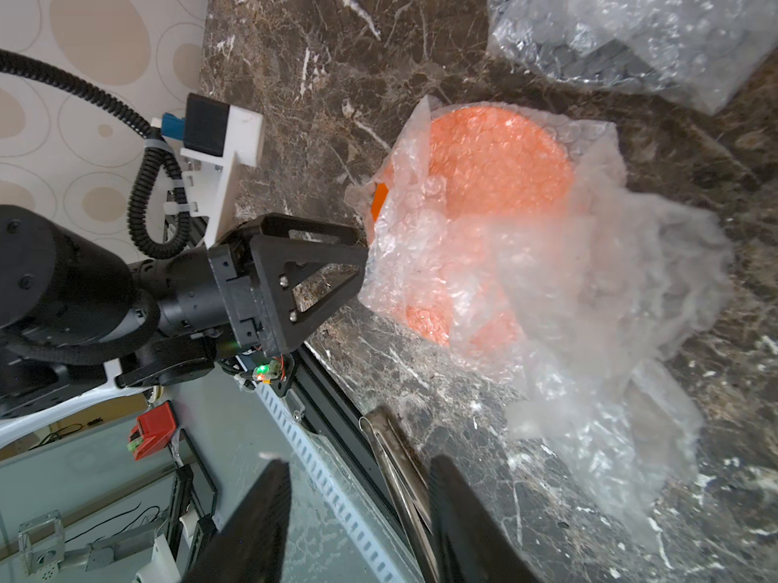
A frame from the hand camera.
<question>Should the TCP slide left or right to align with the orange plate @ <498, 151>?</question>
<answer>I'm going with right.</answer>
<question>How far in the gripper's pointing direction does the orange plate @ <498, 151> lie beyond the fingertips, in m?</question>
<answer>0.145 meters in the pointing direction.</answer>
